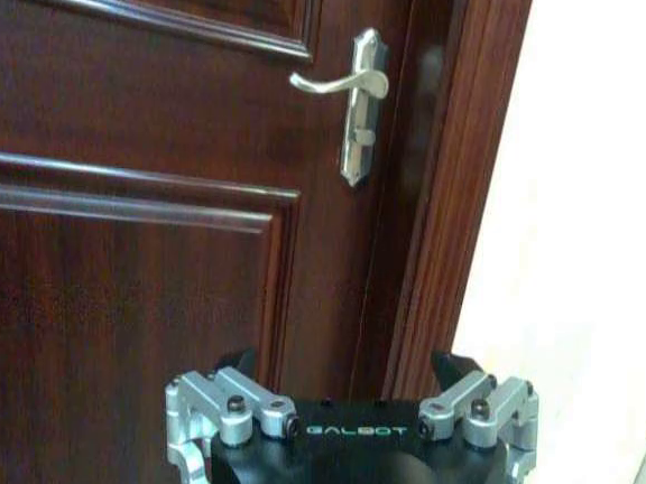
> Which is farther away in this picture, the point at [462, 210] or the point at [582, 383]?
Farther: the point at [582, 383]
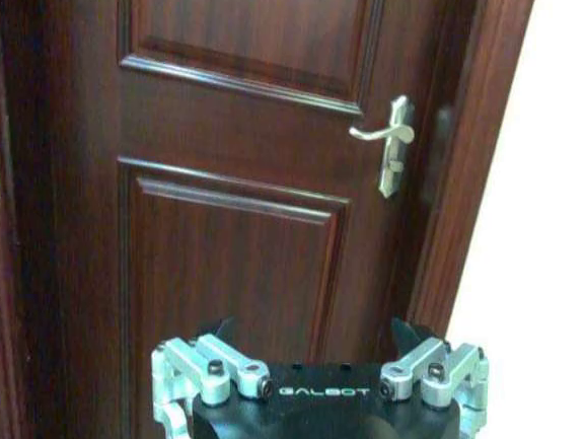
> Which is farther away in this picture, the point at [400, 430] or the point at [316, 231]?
Farther: the point at [316, 231]
